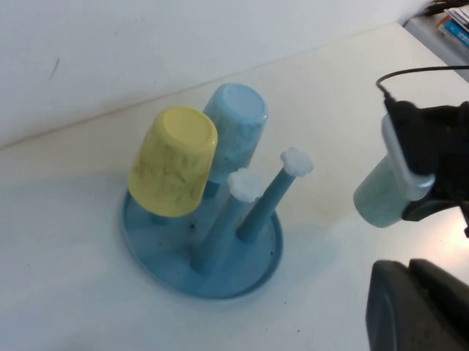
- I'd like the real length of the yellow cup, please. Measure in centimetres. No need to be exact. Format: JSON
- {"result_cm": 10}
- The yellow cup: how wide (centimetres)? No need to be exact. Format: JSON
- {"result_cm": 6}
- Along the viewing direction, how far away is the yellow cup (centimetres)? No need to be exact. Format: JSON
- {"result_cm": 38}
